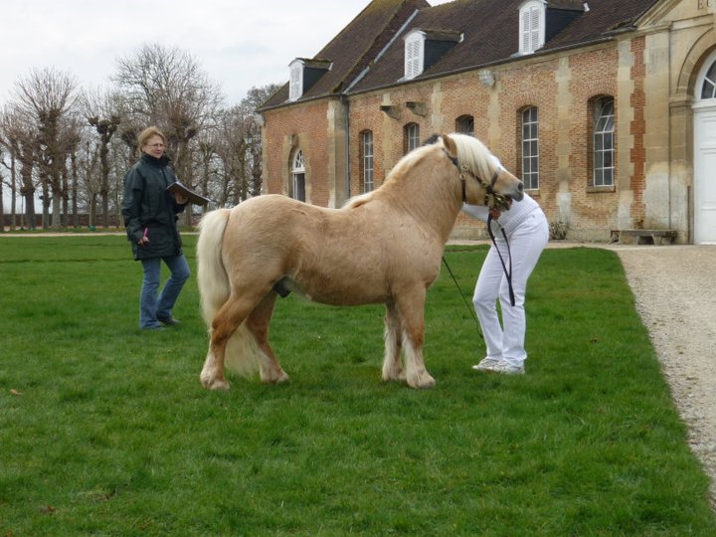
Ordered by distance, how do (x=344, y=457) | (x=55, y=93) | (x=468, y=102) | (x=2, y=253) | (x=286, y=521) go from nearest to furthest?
(x=286, y=521), (x=344, y=457), (x=2, y=253), (x=468, y=102), (x=55, y=93)

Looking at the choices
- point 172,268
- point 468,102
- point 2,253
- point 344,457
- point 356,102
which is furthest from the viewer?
point 356,102

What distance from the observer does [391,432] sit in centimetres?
537

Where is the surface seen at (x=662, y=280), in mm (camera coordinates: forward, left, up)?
(14375, -4968, -203)

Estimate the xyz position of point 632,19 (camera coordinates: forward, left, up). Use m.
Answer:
(25.42, -7.93, 7.18)

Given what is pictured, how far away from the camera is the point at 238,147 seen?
2404 inches

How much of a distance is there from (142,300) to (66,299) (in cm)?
319

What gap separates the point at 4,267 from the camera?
768 inches

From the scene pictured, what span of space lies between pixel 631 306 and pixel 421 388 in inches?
209

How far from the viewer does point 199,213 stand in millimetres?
78812

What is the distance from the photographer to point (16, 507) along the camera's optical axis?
4.16 metres

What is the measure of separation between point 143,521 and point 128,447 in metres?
1.16

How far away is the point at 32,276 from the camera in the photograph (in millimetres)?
16578

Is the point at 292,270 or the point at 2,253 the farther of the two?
the point at 2,253

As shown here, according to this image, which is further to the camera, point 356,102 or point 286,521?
point 356,102

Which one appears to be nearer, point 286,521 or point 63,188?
point 286,521

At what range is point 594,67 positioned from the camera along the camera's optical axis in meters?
26.9

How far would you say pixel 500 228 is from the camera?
287 inches

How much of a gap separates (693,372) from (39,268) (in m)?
15.0

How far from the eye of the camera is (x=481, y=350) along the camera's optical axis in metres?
8.38

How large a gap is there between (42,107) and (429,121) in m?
32.7

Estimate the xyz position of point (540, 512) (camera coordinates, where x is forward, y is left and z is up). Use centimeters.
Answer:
(407, -84, -113)

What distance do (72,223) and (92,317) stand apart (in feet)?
210
